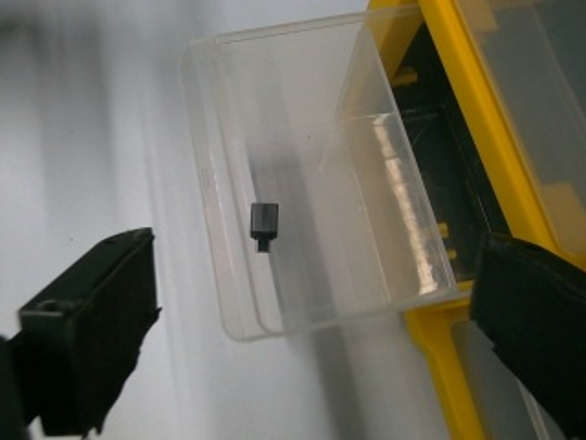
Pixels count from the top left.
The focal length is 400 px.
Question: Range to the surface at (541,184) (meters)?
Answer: 0.127

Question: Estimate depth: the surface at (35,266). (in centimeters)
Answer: 22.5

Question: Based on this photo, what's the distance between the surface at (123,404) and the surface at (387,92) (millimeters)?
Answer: 202

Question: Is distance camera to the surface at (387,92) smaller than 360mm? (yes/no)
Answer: Yes.

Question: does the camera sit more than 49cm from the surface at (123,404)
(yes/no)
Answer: No.

